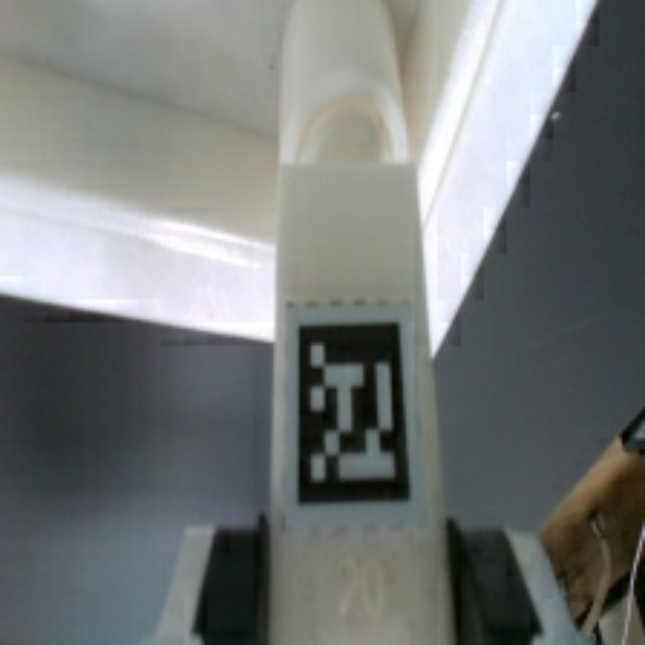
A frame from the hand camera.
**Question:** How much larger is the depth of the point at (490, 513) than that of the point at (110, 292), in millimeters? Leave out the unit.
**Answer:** 159

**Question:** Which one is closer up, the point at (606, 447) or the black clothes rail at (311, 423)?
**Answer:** not in this picture

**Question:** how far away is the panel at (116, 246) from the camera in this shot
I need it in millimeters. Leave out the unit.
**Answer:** 125

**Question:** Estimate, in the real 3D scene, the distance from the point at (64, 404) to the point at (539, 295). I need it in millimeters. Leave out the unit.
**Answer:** 211

